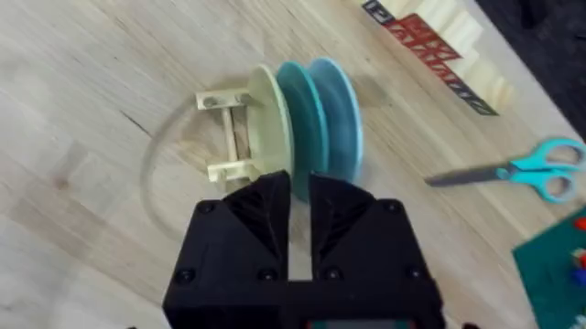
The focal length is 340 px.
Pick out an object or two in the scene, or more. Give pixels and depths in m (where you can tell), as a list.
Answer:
- cream-yellow plate (268, 110)
- paler sky-blue plate (341, 120): 0.234 m
- dish rack (227, 137): 0.314 m
- turquoise plate (300, 114)

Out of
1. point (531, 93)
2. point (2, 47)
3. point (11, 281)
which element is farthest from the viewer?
point (531, 93)

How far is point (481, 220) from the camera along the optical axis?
1.319 ft

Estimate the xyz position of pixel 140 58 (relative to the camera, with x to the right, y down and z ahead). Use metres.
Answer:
(-0.138, -0.089, 0.294)

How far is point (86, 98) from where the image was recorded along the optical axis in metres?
0.291

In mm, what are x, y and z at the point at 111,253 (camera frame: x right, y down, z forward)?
(-179, 91, 322)

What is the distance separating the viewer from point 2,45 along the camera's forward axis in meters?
0.272

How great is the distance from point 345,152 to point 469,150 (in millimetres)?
218

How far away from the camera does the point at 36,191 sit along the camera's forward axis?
11.76 inches

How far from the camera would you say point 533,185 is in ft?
1.321

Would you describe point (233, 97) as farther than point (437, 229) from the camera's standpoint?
No

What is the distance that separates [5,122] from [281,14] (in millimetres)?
256

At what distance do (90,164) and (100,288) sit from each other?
0.410 feet

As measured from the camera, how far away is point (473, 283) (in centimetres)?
41.8

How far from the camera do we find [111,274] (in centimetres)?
32.6

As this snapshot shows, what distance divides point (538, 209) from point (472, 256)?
104mm

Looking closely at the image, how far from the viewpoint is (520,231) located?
0.417m

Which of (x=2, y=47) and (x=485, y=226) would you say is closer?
(x=2, y=47)
